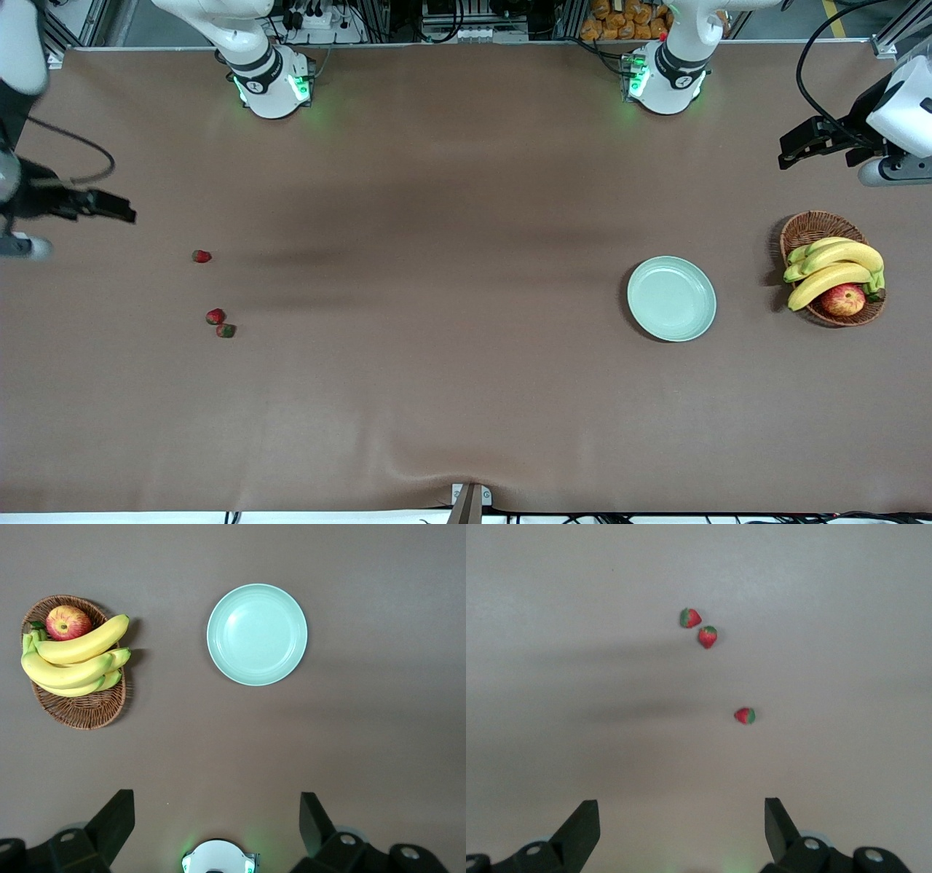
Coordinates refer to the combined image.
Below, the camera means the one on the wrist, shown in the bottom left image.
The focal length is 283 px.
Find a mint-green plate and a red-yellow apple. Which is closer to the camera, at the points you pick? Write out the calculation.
Mint-green plate: pixel (257, 635), depth ≈ 57.9 cm
Red-yellow apple: pixel (68, 622), depth ≈ 52.0 cm
Comparison: 52.0 < 57.9
Answer: red-yellow apple
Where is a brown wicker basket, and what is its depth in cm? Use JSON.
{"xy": [81, 710], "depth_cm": 63.0}
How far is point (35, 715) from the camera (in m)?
0.648
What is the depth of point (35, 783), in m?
0.699
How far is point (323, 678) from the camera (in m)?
0.601
